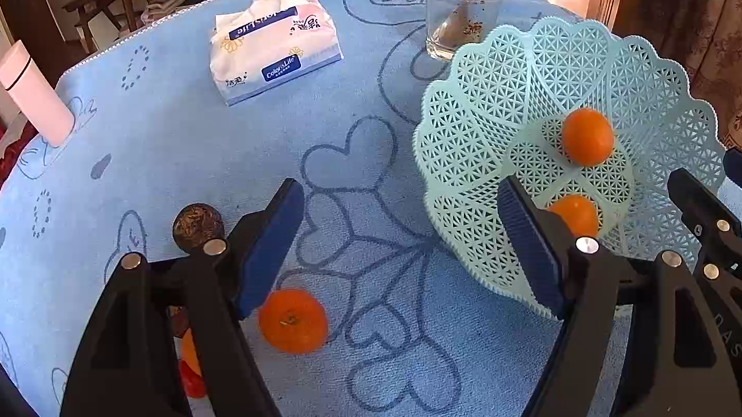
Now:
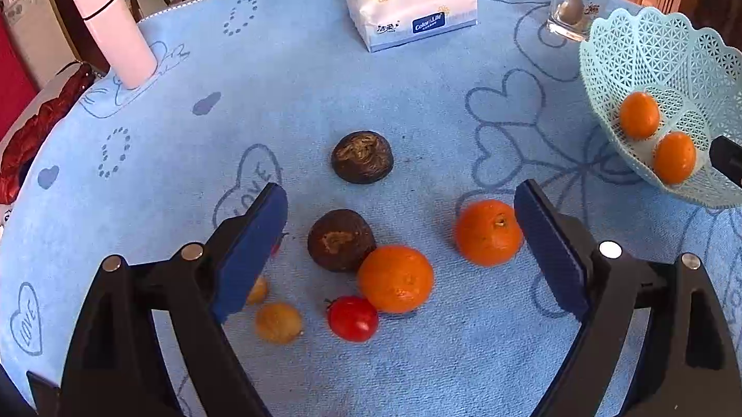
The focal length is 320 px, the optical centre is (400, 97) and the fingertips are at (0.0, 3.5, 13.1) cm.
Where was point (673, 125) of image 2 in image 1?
[577, 171]
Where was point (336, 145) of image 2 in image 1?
[176, 218]
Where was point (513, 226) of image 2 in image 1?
[318, 319]
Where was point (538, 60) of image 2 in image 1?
[399, 101]
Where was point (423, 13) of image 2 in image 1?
[272, 59]
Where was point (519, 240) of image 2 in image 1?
[328, 331]
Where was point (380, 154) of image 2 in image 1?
[205, 230]
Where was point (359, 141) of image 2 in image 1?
[187, 217]
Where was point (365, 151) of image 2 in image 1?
[192, 228]
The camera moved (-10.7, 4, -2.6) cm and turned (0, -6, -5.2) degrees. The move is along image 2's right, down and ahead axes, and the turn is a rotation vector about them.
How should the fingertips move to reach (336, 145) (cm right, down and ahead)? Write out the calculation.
Same point in image 1: (176, 218)
Lens distortion: too large to triangulate
Depth by eye ≈ 22.0 cm
Right of the camera = (x - centre x) · depth / focal length = (336 - 400) · 22.0 / 320 = -4.4 cm
Down from the camera = (y - centre y) · depth / focal length = (145 - 97) · 22.0 / 320 = 3.3 cm
Offset = (right, down, depth) - fingertips = (-4.4, 3.3, 22.0) - (0.0, 3.5, 13.1) = (-4.4, -0.2, 8.9) cm
Would the fingertips close on that exact spot? no
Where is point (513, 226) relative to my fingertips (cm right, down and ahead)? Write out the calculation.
Same point in image 1: (318, 319)
Lens distortion: too large to triangulate
Depth by eye ≈ 15.7 cm
Right of the camera ≈ 6.2 cm
Down from the camera ≈ 7.1 cm
Offset = (right, down, depth) - fingertips = (6.2, 7.1, 15.7) - (0.0, 3.5, 13.1) = (6.2, 3.6, 2.6) cm
Would the fingertips close on that exact spot? no
